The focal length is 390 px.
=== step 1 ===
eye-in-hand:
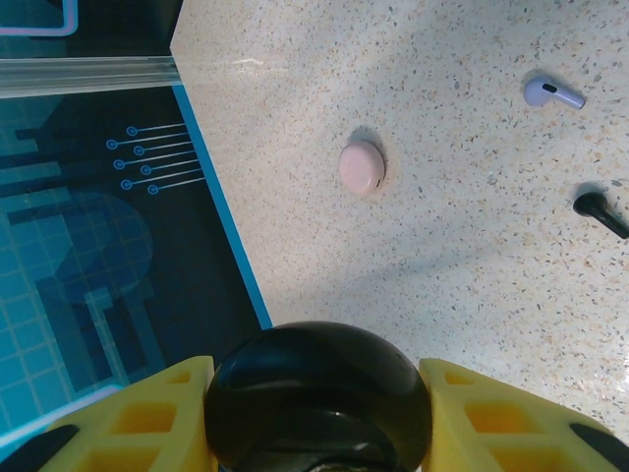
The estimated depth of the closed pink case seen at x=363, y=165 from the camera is 34.2 centimeters.
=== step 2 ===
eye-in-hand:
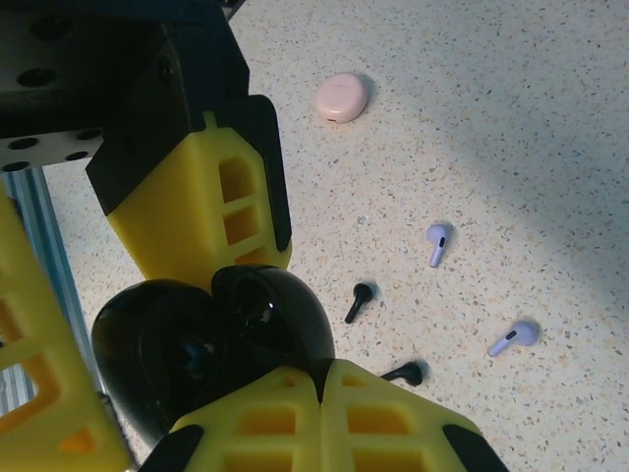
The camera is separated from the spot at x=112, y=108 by 10.1 centimeters.
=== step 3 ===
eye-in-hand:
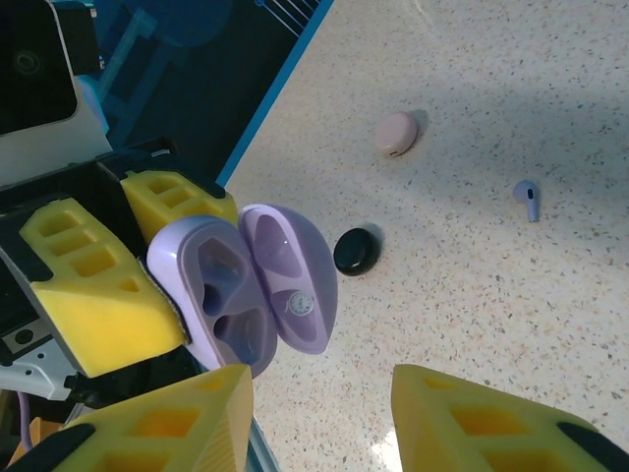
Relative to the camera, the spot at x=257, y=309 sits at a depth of 10.9 centimeters.
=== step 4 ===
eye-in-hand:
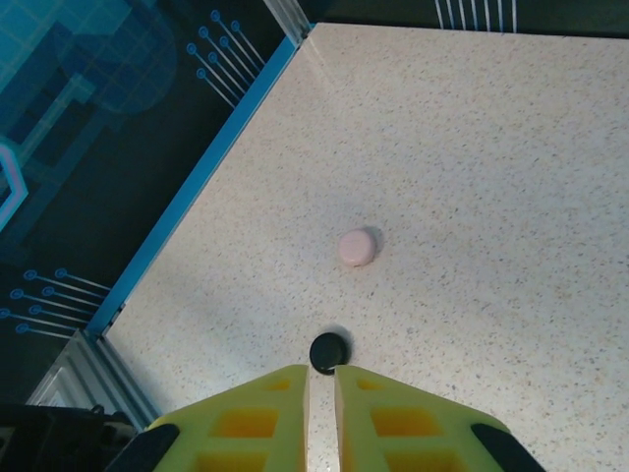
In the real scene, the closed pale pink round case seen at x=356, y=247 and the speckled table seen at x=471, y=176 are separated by 16.4 centimeters, point to point.
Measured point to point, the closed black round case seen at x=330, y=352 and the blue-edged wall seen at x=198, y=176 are 45.9 centimeters apart.
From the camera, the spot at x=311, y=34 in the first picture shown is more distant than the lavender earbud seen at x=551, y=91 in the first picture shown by 16.0 centimeters.
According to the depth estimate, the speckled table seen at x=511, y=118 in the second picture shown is 31.0 centimeters from the camera.
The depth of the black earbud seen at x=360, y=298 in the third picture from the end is 29.1 centimeters.
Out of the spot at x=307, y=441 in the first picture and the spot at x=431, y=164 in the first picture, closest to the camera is the spot at x=307, y=441 in the first picture.
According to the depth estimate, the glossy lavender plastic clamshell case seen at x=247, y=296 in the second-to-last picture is 10.5 centimeters from the camera.
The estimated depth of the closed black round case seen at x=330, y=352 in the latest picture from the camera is 44.1 centimeters.
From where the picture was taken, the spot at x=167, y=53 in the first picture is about 69.5 centimeters away.
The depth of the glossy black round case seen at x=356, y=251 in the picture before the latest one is 37.1 centimeters.
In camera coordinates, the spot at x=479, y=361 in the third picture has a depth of 26.9 centimeters.
